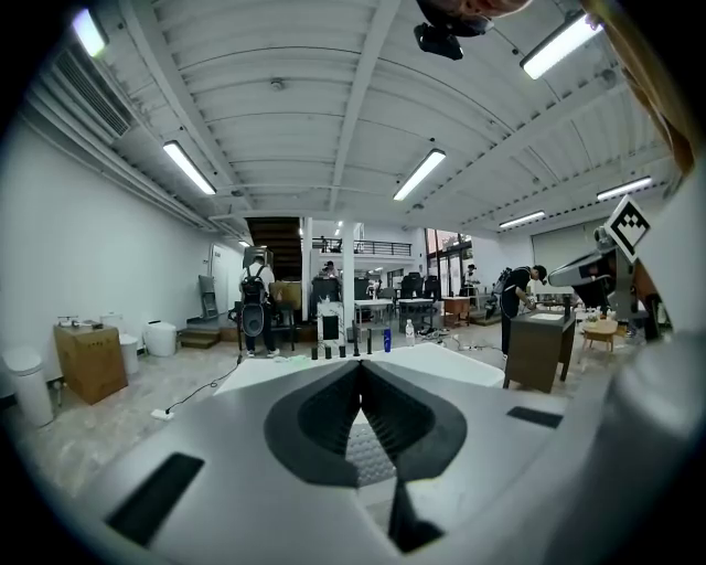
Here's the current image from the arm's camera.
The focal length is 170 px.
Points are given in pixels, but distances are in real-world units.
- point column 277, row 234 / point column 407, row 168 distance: 312 centimetres
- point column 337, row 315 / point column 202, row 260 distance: 368 centimetres
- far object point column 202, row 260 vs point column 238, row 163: Point column 202, row 260
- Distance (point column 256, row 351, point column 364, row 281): 242 centimetres
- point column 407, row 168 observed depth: 217 centimetres
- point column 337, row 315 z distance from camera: 279 centimetres
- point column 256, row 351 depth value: 231 centimetres
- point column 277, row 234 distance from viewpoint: 370 centimetres
